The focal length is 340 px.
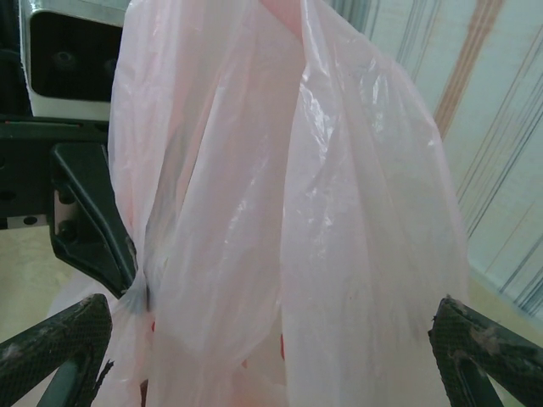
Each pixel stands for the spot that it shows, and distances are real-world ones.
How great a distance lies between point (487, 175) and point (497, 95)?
12.7 centimetres

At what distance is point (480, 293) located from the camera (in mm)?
531

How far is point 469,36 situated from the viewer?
1.743 ft

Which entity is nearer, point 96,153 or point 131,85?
point 131,85

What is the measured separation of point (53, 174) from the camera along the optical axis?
0.493 feet

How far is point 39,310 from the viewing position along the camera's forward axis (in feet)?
1.427

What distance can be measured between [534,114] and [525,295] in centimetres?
28.1

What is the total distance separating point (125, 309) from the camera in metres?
0.125

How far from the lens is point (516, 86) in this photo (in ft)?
1.600

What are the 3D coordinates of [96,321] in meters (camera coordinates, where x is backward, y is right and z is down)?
(-0.084, -0.044, 0.030)

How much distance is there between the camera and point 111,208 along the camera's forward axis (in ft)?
0.454

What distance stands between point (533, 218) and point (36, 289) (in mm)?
729

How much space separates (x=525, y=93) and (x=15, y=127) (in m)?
0.598

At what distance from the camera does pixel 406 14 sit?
2.049ft

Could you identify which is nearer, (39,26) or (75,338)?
(75,338)

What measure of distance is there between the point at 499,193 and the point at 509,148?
73 mm

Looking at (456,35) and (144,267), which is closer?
(144,267)

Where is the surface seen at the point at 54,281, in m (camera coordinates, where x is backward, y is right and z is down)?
(-0.476, -0.309, 0.114)

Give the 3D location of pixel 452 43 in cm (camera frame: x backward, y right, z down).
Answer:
(-55.9, 30.9, -26.6)

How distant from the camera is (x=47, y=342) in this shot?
67 millimetres

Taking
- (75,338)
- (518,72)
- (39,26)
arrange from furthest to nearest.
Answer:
(518,72) > (39,26) > (75,338)

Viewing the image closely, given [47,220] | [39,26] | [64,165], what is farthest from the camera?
[47,220]

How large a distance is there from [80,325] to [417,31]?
70.9 centimetres
